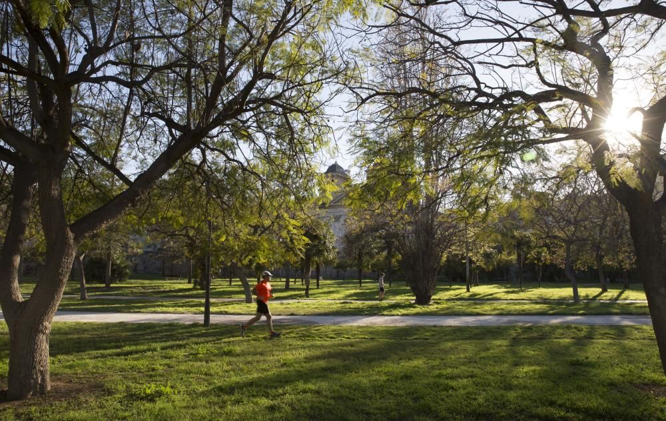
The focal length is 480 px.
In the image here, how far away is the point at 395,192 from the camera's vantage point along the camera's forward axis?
22.6ft

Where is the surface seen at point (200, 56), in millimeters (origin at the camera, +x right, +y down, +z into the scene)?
(-1948, -2262, 7125)

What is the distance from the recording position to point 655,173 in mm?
5562

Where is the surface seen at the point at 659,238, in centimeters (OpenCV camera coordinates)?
(401, 35, 595)

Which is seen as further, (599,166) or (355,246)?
(355,246)

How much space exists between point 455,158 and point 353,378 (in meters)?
3.36

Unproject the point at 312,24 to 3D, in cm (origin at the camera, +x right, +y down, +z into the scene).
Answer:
(-29, -263, 684)

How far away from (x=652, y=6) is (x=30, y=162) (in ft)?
26.6

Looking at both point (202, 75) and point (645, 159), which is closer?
point (645, 159)

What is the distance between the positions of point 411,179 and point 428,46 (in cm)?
193

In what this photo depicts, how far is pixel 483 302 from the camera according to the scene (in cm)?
2381

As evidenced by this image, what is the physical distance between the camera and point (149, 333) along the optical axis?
11.7 m

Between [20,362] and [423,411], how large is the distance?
4853mm

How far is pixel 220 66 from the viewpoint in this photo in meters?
6.88

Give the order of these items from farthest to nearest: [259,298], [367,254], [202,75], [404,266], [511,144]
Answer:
[367,254], [404,266], [259,298], [202,75], [511,144]

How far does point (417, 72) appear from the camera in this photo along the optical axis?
7.69 m

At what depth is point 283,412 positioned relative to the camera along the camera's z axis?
5.33m

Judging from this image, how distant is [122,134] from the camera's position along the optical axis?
794 cm

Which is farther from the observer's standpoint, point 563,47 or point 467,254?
point 467,254

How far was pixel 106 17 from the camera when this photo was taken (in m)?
7.01

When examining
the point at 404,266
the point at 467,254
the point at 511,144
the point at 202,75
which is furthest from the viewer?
the point at 467,254

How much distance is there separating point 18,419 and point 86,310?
14.6 m

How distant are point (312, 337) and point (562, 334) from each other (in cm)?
606
